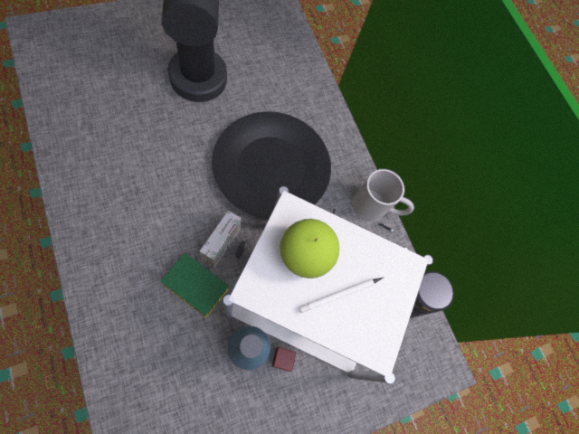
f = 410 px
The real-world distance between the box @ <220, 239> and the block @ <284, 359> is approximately 22.8 cm.
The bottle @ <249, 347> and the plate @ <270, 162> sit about 40.2 cm from each other.
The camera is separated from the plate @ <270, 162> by 83.0 cm.
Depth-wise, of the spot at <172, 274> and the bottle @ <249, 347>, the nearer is the bottle @ <249, 347>.
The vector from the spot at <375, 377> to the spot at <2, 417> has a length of 112.1 cm.
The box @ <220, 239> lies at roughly 69.3 cm from the camera.
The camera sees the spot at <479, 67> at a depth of 91.9 cm.
